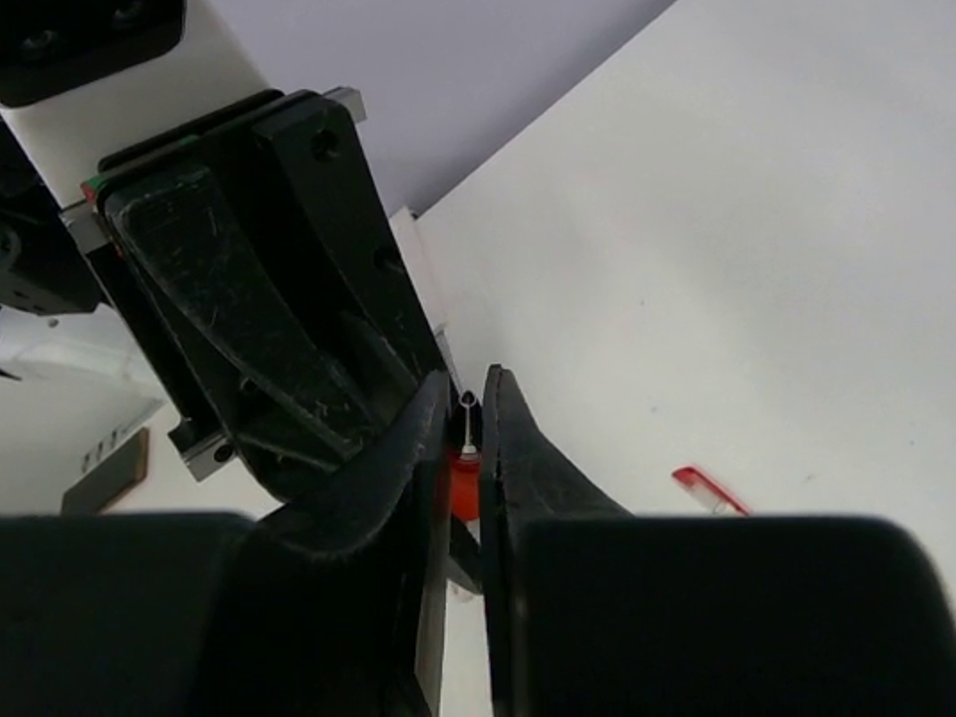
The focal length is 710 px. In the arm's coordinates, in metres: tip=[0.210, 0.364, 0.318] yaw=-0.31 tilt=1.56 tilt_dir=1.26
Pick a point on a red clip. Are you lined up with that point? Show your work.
Red clip: at (698, 484)
Spot straight below the gripper: (834, 646)
Error right in the image ≈ -0.049 m
Error up in the image ≈ 0.095 m
Image right, in the arm's axes = (cos(yaw), sin(yaw)) = (cos(-0.31), sin(-0.31)) = (0.952, -0.305)
Image up, in the arm's axes = (-sin(yaw), cos(yaw)) = (0.305, 0.952)
Move = error right × image right + error up × image up = -0.049 × (0.952, -0.305) + 0.095 × (0.305, 0.952) = (-0.018, 0.105) m
Target = tip + move = (0.210, 0.364) + (-0.018, 0.105) = (0.192, 0.469) m
Length of the move = √((-0.018)² + 0.105²) = 0.107 m
Lined up (within 0.02 m)? 0.107 ≥ 0.02, so no
